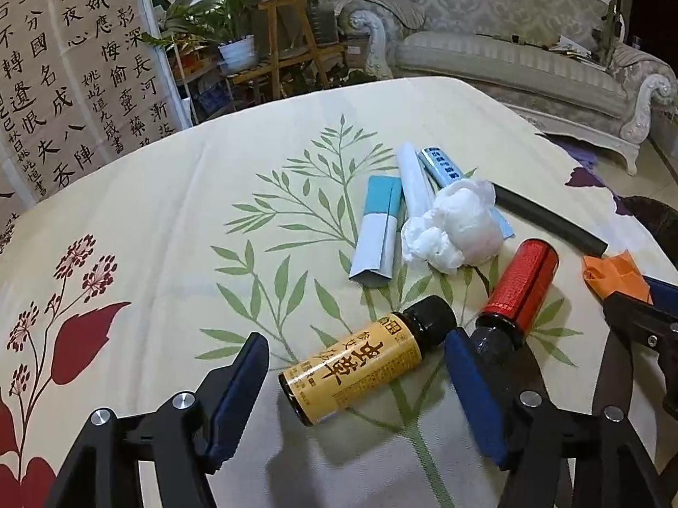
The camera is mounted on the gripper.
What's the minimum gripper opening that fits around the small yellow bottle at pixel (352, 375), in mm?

Roughly 23 mm

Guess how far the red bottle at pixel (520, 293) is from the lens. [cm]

Roughly 11.7 cm

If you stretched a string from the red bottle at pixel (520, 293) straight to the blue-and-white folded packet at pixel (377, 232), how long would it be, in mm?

Roughly 78 mm

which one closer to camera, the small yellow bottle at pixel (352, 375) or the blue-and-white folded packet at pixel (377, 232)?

The small yellow bottle

